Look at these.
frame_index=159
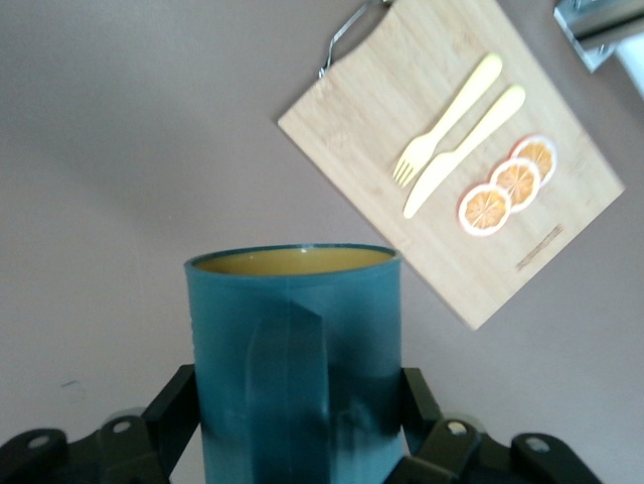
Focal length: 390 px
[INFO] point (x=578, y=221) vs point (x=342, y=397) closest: point (x=342, y=397)
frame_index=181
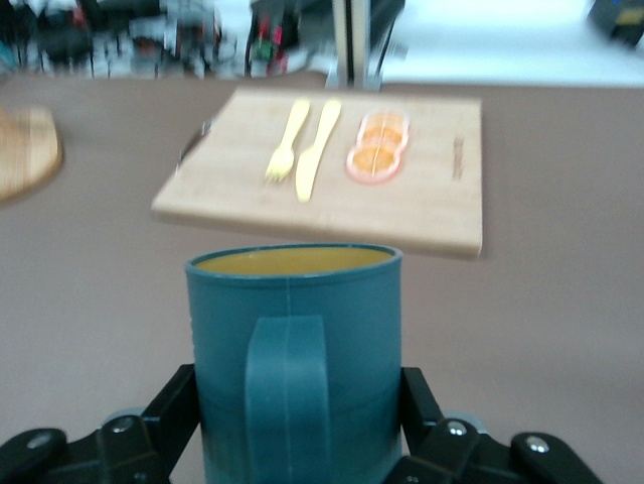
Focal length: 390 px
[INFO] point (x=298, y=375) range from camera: 9.5 cm
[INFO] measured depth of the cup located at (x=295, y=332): 10.3 cm
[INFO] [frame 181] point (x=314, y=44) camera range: 64.6 cm
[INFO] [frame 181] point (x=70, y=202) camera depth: 44.9 cm
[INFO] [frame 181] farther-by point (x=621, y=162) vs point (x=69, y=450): 30.3 cm
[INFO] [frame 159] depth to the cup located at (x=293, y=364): 9.7 cm
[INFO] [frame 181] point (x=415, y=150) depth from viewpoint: 42.3 cm
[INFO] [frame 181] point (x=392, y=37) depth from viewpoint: 67.8 cm
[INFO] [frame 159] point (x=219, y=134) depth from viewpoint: 38.9 cm
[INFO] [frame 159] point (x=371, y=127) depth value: 39.2 cm
